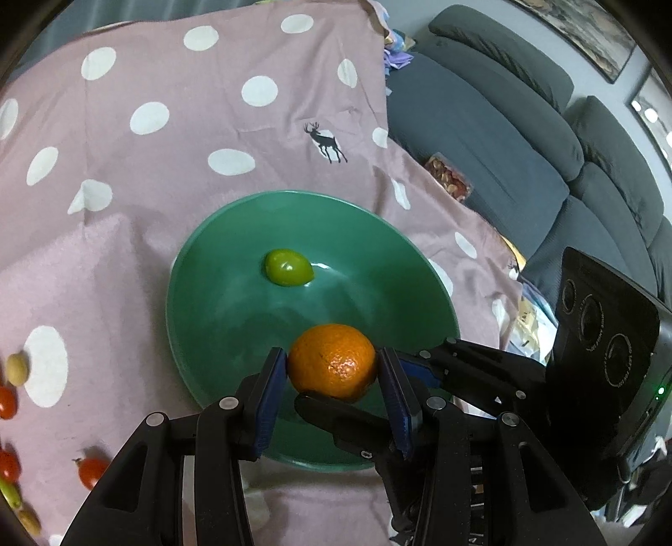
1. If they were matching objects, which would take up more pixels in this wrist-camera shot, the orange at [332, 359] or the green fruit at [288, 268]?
the orange
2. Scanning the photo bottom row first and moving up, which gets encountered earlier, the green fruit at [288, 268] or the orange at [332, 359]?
the orange
